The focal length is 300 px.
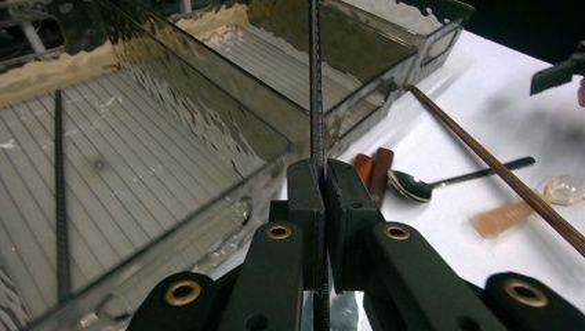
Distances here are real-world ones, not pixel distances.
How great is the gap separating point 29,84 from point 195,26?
0.19 m

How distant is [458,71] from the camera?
41.0 cm

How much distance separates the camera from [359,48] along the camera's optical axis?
1.082ft

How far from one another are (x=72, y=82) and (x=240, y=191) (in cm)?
25.6

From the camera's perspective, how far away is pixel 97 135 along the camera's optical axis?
0.839ft

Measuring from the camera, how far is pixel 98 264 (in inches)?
7.45

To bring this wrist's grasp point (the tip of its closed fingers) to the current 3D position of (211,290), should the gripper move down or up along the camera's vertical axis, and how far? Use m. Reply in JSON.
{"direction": "down", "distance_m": 0.016}

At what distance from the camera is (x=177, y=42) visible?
245mm

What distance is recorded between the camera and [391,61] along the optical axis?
0.32m

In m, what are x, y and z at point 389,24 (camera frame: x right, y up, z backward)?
(0.099, 0.144, -0.304)

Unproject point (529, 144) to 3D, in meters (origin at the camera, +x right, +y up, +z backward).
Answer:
(0.261, 0.023, -0.327)

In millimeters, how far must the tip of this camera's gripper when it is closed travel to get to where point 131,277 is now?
91

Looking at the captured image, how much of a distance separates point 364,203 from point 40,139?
11.19 inches

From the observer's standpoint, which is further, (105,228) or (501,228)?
(501,228)

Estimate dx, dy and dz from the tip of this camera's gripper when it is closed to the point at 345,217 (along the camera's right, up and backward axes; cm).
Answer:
(0.4, -0.6, 3.7)

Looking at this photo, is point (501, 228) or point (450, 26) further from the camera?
point (450, 26)

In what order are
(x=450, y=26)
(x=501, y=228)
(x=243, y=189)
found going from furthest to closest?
(x=450, y=26) > (x=501, y=228) > (x=243, y=189)

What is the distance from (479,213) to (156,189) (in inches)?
10.55

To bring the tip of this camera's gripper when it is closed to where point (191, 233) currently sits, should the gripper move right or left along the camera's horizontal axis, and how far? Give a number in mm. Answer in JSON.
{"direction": "left", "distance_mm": 59}

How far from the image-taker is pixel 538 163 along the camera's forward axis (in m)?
0.31

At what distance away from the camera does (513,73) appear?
0.43 meters

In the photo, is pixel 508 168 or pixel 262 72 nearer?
pixel 508 168

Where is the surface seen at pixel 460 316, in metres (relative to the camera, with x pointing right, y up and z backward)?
(0.027, -0.024, -0.048)

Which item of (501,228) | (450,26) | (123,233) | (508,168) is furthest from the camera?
(450,26)

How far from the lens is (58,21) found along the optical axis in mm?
266

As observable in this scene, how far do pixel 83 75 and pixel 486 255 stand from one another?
1.320 feet

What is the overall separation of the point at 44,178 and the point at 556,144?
1.626 feet
